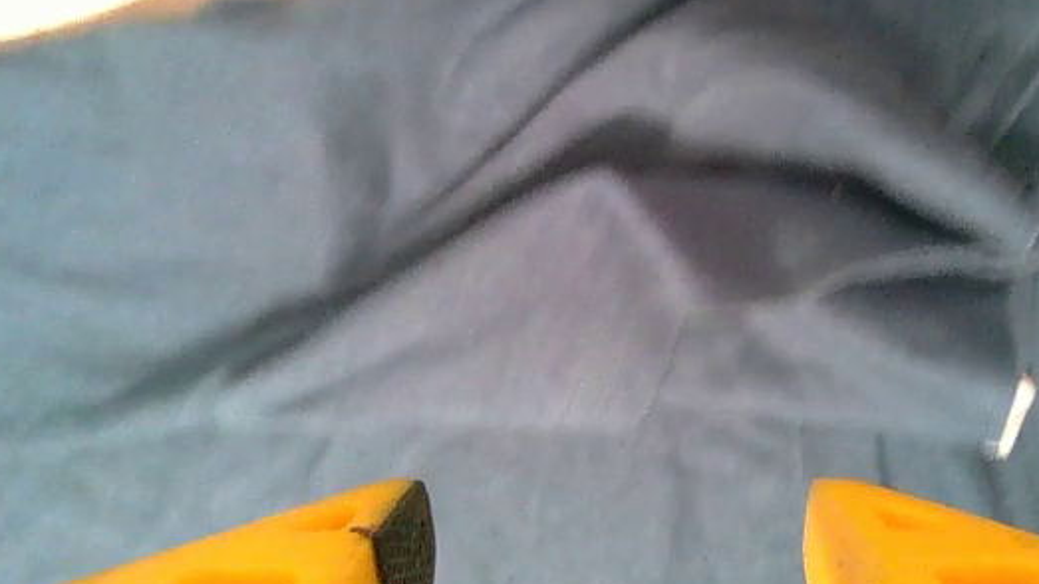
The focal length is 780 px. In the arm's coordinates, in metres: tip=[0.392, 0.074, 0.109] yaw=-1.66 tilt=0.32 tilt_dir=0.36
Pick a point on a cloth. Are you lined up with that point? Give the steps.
Cloth: at (622, 219)
Going straight down, the gripper lands at: (670, 302)
Error right in the image ≈ -0.011 m
Error up in the image ≈ 0.020 m
Image right, in the arm's axes = (cos(yaw), sin(yaw)) = (cos(-1.66), sin(-1.66)) = (-0.089, -0.996)
Image up, in the arm's axes = (-sin(yaw), cos(yaw)) = (0.996, -0.089)
Move = error right × image right + error up × image up = -0.011 × (-0.089, -0.996) + 0.020 × (0.996, -0.089) = (0.021, 0.009) m
Target = tip + move = (0.392, 0.074) + (0.021, 0.009) = (0.413, 0.083) m
Distance to move = √(0.021² + 0.009²) = 0.023 m
Lined up (within 0.02 m)? 0.023 ≥ 0.02, so no
